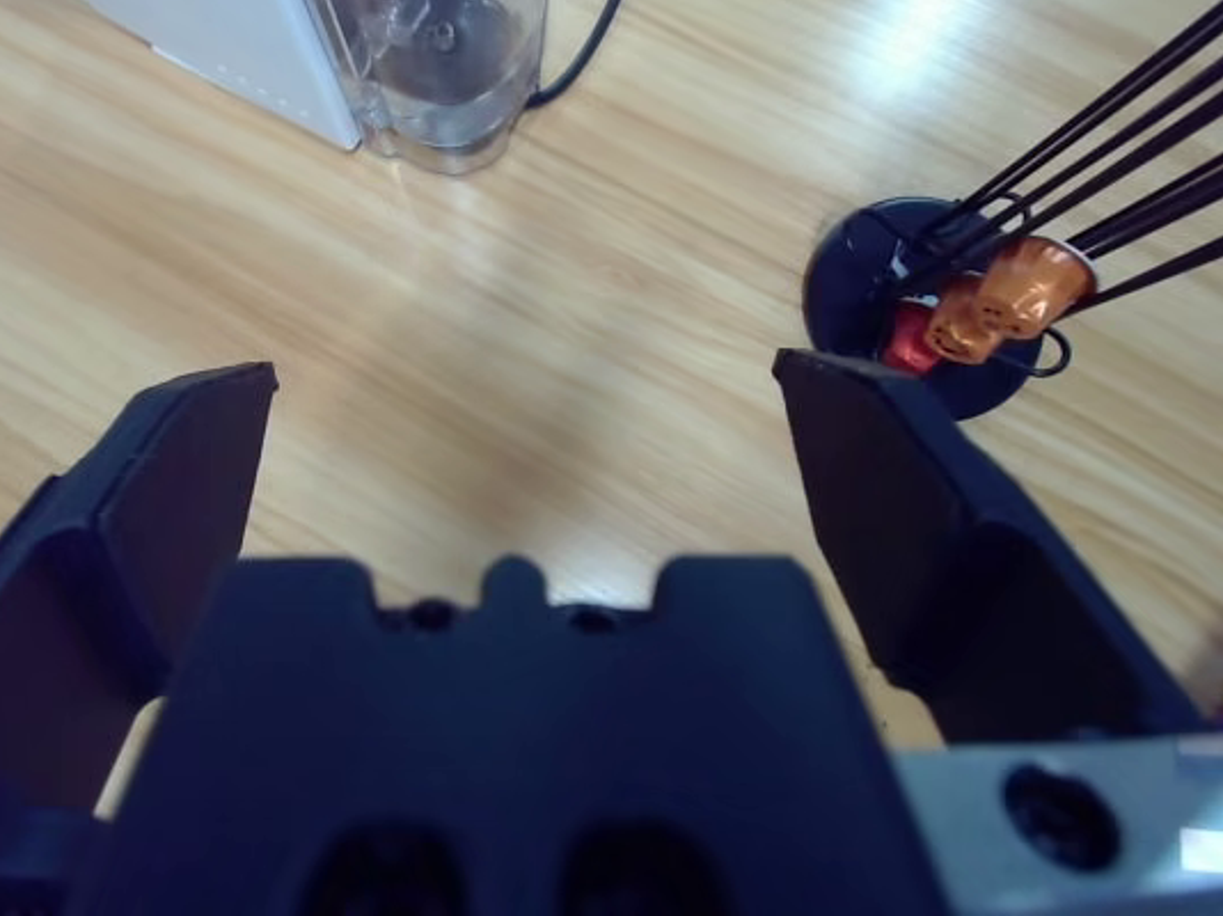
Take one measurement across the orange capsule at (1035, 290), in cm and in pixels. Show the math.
True size ≈ 2.9 cm
Edge pixels: (1003, 251), (1057, 317)
Apparent size = √((1057 − 1003)² + (317 − 251)²) = 85 px
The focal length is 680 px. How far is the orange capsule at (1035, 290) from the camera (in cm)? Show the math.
Distance from the camera = focal length × true size ÷ apparent size = 680 × 2.9 ÷ 85 = 23.2 cm
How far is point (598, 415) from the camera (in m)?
0.324
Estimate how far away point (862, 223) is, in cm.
32.8
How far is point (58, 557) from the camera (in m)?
0.069
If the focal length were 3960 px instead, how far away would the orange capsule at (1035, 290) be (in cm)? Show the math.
Distance from the camera = focal length × true size ÷ apparent size = 3960 × 2.9 ÷ 85 = 135.1 cm
